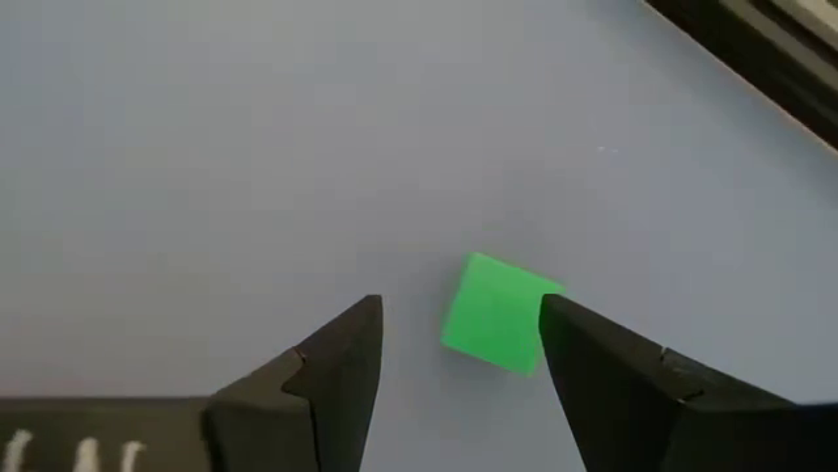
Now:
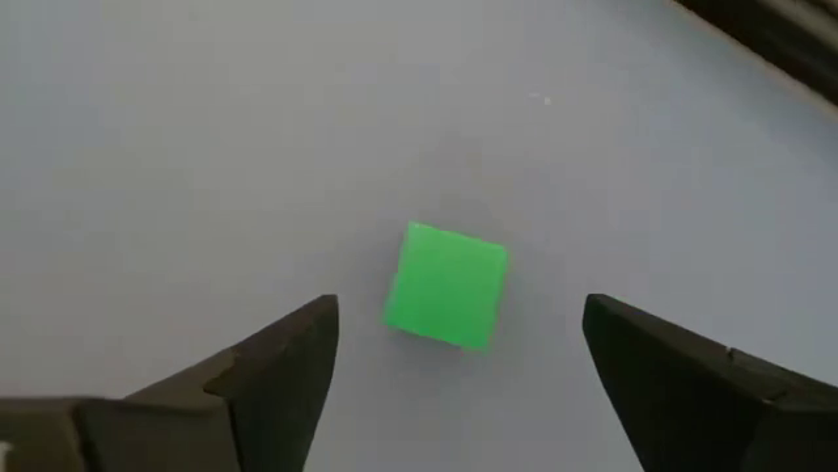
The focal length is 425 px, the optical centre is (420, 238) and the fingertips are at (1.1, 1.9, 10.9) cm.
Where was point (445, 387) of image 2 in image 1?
[493, 407]
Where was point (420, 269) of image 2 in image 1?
[477, 295]
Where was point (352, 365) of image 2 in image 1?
[409, 377]
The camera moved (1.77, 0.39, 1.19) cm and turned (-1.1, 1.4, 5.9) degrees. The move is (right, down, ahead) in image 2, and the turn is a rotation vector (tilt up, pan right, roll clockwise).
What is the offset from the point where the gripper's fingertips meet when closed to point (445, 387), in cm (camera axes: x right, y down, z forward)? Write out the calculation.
Same point in image 1: (493, 407)
Lens distortion: small
Corrected for the turn = (493, 407) rotated by (1.1, -1.4, -5.9) degrees = (498, 389)
Disparity in x = 498 − 445 = 53 px
Pixels from centre = 498 − 420 = 78 px
Depth = (focal length × move right − pixels from centre × move ahead) / disparity = (425 × 1.77 − 78 × 1.19) / 53 = (752.25 − 92.82) / 53 = 659.43 / 53 = 12.4 cm
Right of the camera = (x − centre x) × depth / focal length = (445 − 420) × 12.4 / 425 = 0.7 cm
Down from the camera = (y − centre y) × depth / focal length = (387 − 238) × 12.4 / 425 = 4.3 cm
From the fingertips = (right, down, depth) − fingertips = (0.7, 4.3, 12.4) − (1.1, 1.9, 10.9) = (-0.4, 2.4, 1.5) cm
Is that point where the fingertips would close? no
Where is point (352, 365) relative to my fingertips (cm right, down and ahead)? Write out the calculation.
Same point in image 1: (409, 377)
Lens distortion: small
Corrected for the turn = (409, 377) rotated by (1.1, -1.4, -5.9) degrees = (413, 369)
Disparity in x = 413 − 352 = 61 px
Pixels from centre = 413 − 420 = -7 px
Depth = (focal length × move right − pixels from centre × move ahead) / disparity = (425 × 1.77 − (-7) × 1.19) / 61 = (752.25 − (-8.33)) / 61 = 760.58 / 61 = 12.5 cm
Right of the camera = (x − centre x) × depth / focal length = (352 − 420) × 12.5 / 425 = -2.0 cm
Down from the camera = (y − centre y) × depth / focal length = (365 − 238) × 12.5 / 425 = 3.7 cm
From the fingertips = (right, down, depth) − fingertips = (-2.0, 3.7, 12.5) − (1.1, 1.9, 10.9) = (-3.1, 1.8, 1.6) cm
Is that point where the fingertips would close? no
